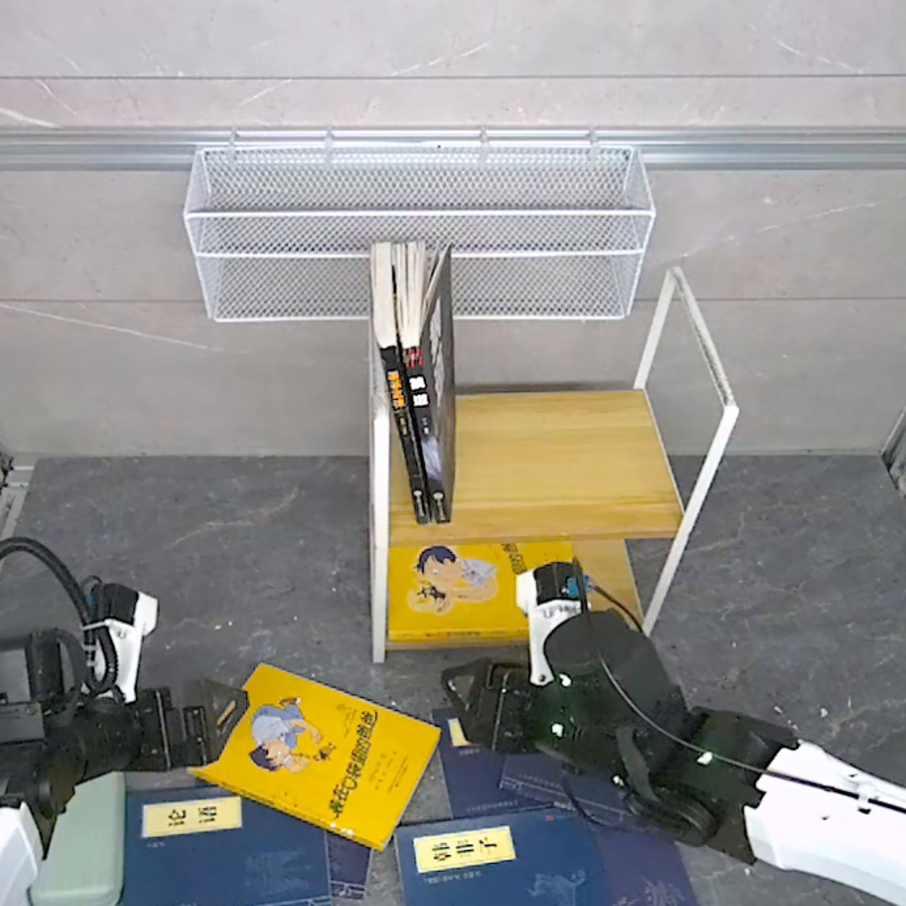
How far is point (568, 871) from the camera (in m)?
0.87
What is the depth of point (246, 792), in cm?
91.3
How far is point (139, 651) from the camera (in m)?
0.75
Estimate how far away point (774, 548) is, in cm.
115.3
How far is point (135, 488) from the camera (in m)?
1.21
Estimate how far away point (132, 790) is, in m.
0.94
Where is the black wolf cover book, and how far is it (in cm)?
(445, 455), 83.9 cm
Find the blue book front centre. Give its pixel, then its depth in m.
(498, 893), 0.867 m
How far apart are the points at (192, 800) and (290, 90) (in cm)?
68.6
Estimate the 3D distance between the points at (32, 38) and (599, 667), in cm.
75.9
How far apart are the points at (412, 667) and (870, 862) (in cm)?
57.0
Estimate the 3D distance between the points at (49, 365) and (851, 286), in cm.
94.5
